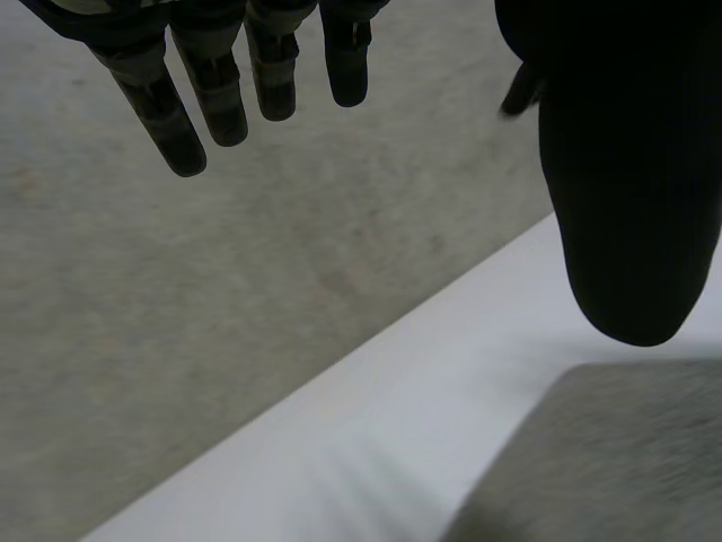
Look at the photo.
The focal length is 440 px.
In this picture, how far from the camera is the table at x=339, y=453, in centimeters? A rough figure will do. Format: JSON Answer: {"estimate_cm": 43}
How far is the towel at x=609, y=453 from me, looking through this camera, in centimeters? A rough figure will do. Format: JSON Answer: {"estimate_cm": 27}
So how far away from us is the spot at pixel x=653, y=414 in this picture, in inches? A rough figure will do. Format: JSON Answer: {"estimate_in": 11}
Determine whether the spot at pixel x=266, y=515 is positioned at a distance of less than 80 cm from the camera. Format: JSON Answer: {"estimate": true}
